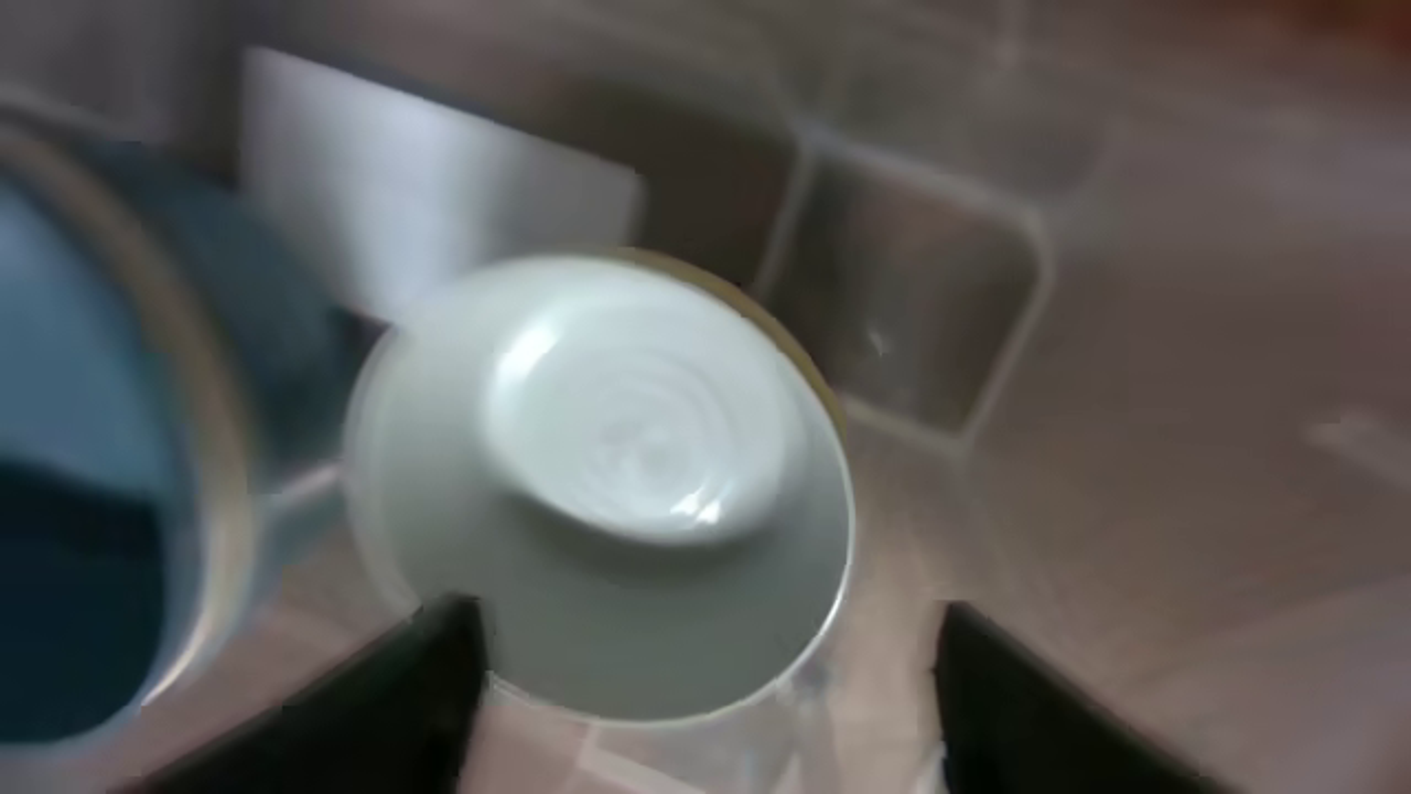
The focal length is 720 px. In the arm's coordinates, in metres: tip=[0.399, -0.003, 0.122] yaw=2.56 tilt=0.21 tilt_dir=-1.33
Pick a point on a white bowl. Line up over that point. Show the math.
White bowl: pixel (607, 477)
Spot straight below the gripper: (762, 417)
Error right in the picture ≈ -0.046 m
Error up in the picture ≈ -0.023 m
Picture right, in the arm's axes = (cos(yaw), sin(yaw)) = (cos(2.56), sin(2.56)) = (-0.836, 0.549)
Picture up, in the arm's axes = (-sin(yaw), cos(yaw)) = (-0.549, -0.836)
Move = error right × picture right + error up × picture up = -0.046 × (-0.836, 0.549) + (-0.023) × (-0.549, -0.836) = (0.051, -0.006) m
Goal = tip + move = (0.399, -0.003) + (0.051, -0.006) = (0.450, -0.009) m
Distance to move = √(0.051² + (-0.006)²) = 0.051 m
Lined up before the move (within 0.02 m)? 0.051 ≥ 0.02, so no
